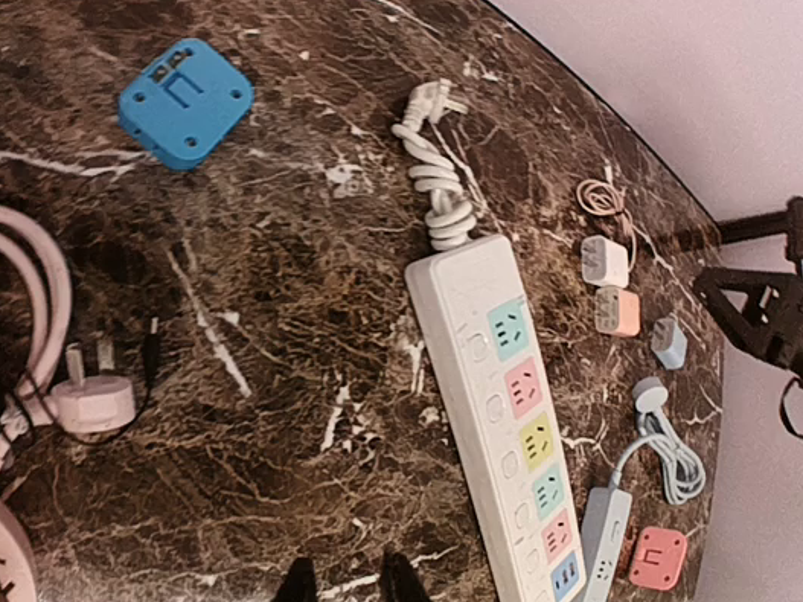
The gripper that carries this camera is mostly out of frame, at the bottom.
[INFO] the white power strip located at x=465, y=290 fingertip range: 240 mm
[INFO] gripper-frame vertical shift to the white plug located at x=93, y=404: down by 30 mm
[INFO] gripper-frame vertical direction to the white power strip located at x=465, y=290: down
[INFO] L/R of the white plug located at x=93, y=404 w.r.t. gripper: left
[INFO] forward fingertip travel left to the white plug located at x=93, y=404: 95 mm
